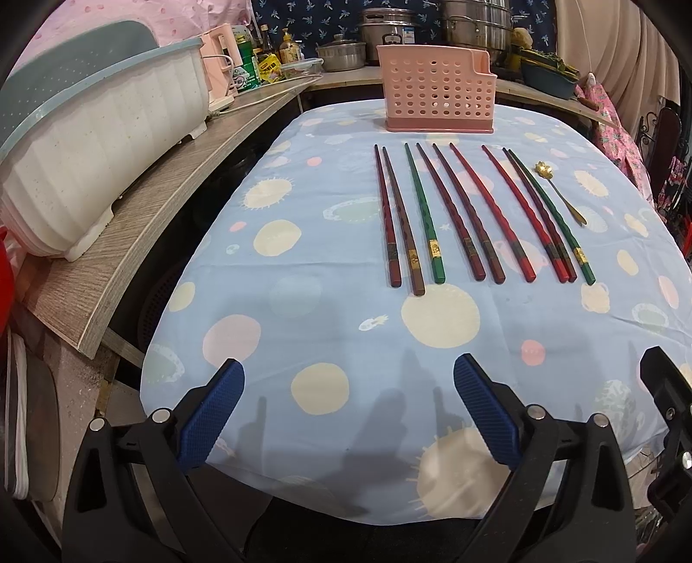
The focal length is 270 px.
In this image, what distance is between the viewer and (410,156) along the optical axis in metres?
0.31

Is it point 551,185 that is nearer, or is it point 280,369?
point 280,369

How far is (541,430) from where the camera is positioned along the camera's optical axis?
5.3 cm

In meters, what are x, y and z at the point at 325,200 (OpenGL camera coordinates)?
(-0.023, 0.085, -0.272)

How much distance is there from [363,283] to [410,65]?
1.089 ft

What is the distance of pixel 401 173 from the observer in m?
0.29

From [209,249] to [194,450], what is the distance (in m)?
0.23

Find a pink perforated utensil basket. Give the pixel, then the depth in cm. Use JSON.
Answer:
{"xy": [437, 93], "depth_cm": 31.0}

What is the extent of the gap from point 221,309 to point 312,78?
67.3 cm

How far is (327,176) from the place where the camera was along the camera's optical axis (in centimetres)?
30.1

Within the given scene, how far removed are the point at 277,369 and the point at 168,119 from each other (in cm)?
37.0

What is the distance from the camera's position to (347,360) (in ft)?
0.53

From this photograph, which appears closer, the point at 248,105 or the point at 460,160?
the point at 460,160

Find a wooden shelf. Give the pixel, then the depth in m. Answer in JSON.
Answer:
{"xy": [151, 208], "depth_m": 0.212}

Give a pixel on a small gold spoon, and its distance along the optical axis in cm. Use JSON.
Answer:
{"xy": [560, 190], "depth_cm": 23.7}

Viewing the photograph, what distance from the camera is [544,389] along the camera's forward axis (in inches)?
4.86

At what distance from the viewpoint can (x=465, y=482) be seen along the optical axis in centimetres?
10.3

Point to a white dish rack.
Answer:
(100, 143)

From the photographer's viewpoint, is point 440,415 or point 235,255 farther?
point 235,255

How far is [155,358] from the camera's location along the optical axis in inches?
7.07

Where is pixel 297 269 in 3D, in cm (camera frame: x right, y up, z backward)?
(-4.1, 1.0, -21.7)
